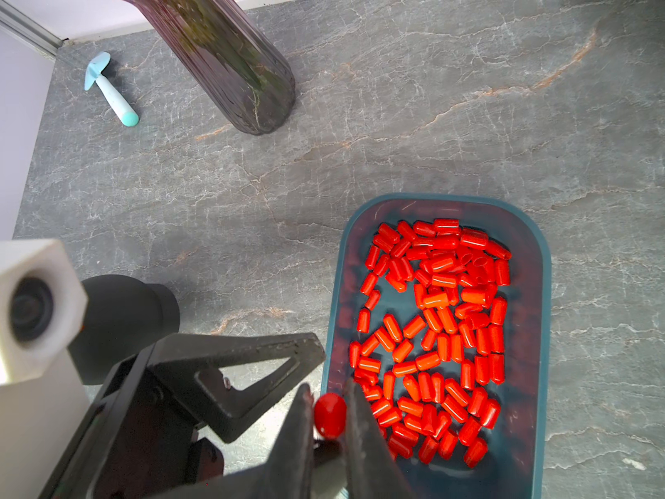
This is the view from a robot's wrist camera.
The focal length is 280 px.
Operator: Along the approach vector, what's the offset from the TCP to the dark blue tray near (506, 475)? Roughly is fine.
Robot: approximately 7 cm
Operator: Which way should I jog the tool to line it up with the dark blue tray near (506, 475), left or right?
Robot: right
Operator: Self-check: in my camera frame, up or down to aim at the dark blue tray near (506, 475)?
Robot: down
